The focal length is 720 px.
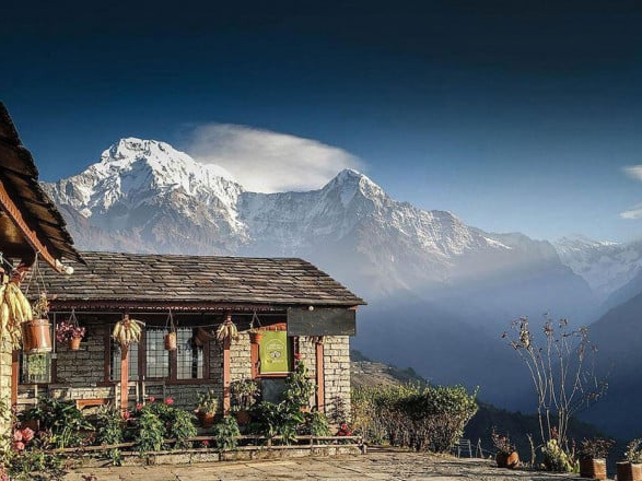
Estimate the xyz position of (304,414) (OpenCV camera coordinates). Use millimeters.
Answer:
(-339, 3611, 15005)

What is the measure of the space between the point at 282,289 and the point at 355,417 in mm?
4251

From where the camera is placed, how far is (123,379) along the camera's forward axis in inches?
556

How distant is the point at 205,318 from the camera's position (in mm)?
17631

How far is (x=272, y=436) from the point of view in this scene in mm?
14333

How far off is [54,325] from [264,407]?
4.60m

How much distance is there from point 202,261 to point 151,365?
2.82m

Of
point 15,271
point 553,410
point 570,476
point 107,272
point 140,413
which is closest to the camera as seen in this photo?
point 15,271

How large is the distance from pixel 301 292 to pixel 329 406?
271 centimetres

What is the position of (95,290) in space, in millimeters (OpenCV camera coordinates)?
(-4577, 1012, 14787)

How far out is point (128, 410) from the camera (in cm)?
1405

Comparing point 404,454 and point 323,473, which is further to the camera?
point 404,454

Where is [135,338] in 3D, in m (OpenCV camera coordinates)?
(-3.63, 1.91, 14.20)

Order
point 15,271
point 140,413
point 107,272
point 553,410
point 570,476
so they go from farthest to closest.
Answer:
point 553,410 > point 107,272 > point 140,413 > point 570,476 > point 15,271

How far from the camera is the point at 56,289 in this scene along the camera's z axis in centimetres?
1467

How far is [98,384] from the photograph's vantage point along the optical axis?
1604cm

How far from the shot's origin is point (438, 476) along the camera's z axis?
11344 millimetres

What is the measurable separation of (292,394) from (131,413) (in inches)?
125

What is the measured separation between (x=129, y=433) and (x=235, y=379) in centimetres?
390

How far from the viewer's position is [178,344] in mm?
17702

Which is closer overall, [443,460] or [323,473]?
[323,473]

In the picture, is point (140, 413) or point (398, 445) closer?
point (140, 413)

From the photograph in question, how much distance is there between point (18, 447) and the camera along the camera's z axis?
822 centimetres
